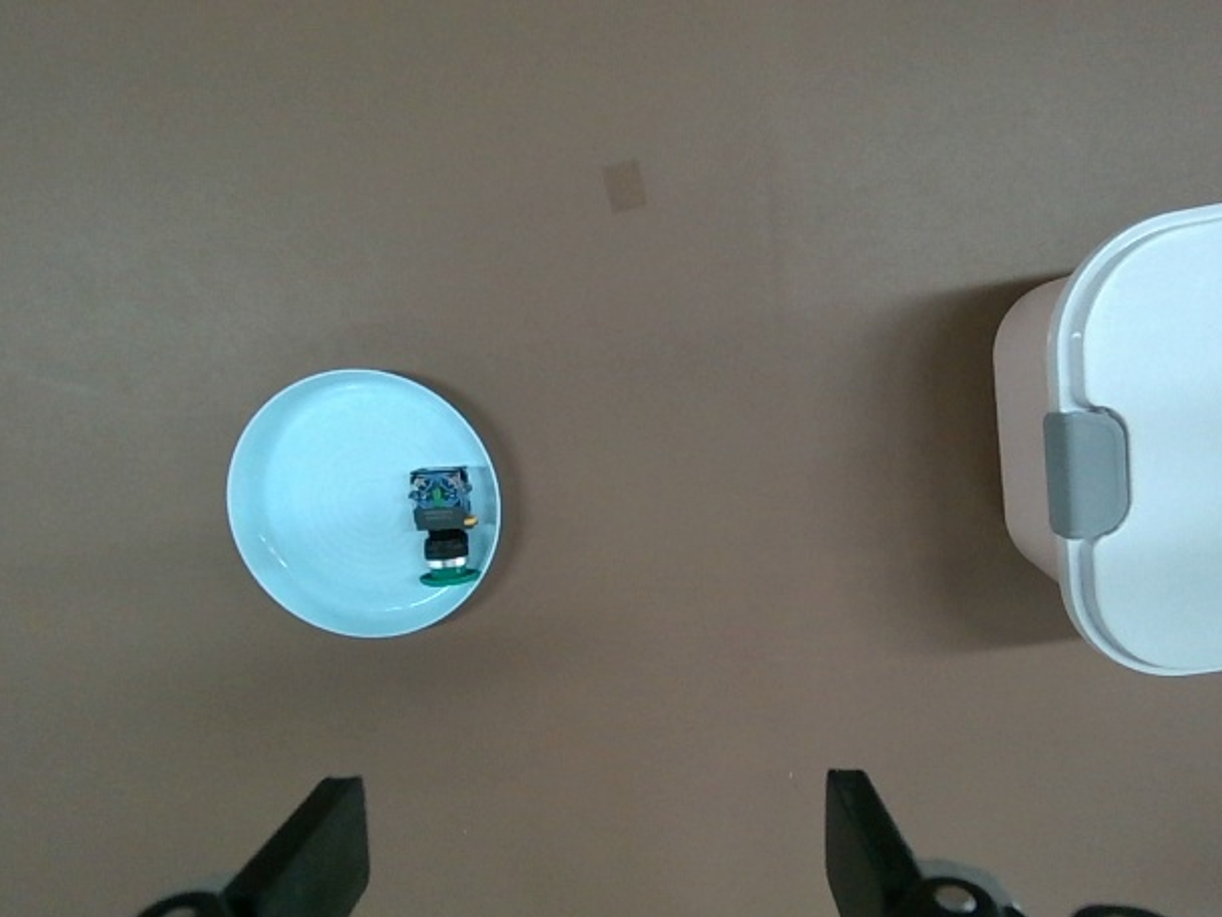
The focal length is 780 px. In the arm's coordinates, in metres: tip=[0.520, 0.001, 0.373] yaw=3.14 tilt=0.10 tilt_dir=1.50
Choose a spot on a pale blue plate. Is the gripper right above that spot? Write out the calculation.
Pale blue plate: at (302, 523)
Spot straight below the gripper: (638, 478)
Gap right in the picture ≈ -0.235 m
Gap up in the picture ≈ -0.026 m
Picture right, in the arm's axes = (cos(yaw), sin(yaw)) = (cos(3.14), sin(3.14)) = (-1.000, 0.002)
Picture up, in the arm's axes = (-sin(yaw), cos(yaw)) = (-0.002, -1.000)
Move = gap right * picture right + gap up * picture up = -0.235 * (-1.000, 0.002) + (-0.026) * (-0.002, -1.000) = (0.235, 0.026) m
New position = tip + move = (0.520, 0.001) + (0.235, 0.026) = (0.755, 0.027) m
Length of the move = sqrt(0.235^2 + 0.026^2) = 0.236 m
Lined up (within 0.02 m)? 0.236 >= 0.02, so no
